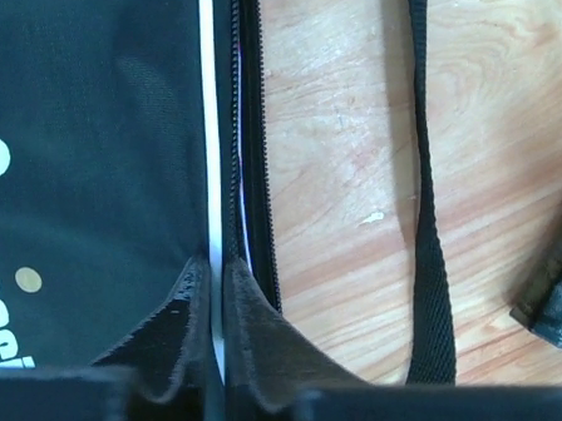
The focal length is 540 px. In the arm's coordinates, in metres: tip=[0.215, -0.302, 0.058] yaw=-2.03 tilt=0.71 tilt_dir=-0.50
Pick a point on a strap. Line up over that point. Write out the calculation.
Strap: pixel (433, 365)
Where the gripper would land: (213, 236)
Error right in the picture ≈ 0.087 m
Error up in the picture ≈ -0.054 m
Picture right, in the arm's axes = (cos(yaw), sin(yaw)) = (cos(-2.03), sin(-2.03)) = (-0.443, -0.896)
Picture up, in the arm's axes = (-sin(yaw), cos(yaw)) = (0.896, -0.443)
Move = error right × picture right + error up × picture up = 0.087 × (-0.443, -0.896) + (-0.054) × (0.896, -0.443) = (-0.087, -0.054) m
New position = tip + move = (0.215, -0.302) + (-0.087, -0.054) = (0.128, -0.356) m
Distance to move = √((-0.087)² + (-0.054)²) = 0.102 m
Already lined up (within 0.02 m)? 0.102 ≥ 0.02, so no
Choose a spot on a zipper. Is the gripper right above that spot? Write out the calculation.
Zipper: pixel (247, 198)
Where the gripper would land: (213, 236)
Error right in the picture ≈ 0.011 m
Error up in the picture ≈ 0.014 m
Picture right, in the arm's axes = (cos(yaw), sin(yaw)) = (cos(-2.03), sin(-2.03)) = (-0.443, -0.896)
Picture up, in the arm's axes = (-sin(yaw), cos(yaw)) = (0.896, -0.443)
Move = error right × picture right + error up × picture up = 0.011 × (-0.443, -0.896) + 0.014 × (0.896, -0.443) = (0.008, -0.016) m
New position = tip + move = (0.215, -0.302) + (0.008, -0.016) = (0.223, -0.318) m
Distance to move = √(0.008² + (-0.016)²) = 0.018 m
Lined up (within 0.02 m)? 0.018 < 0.02, so yes
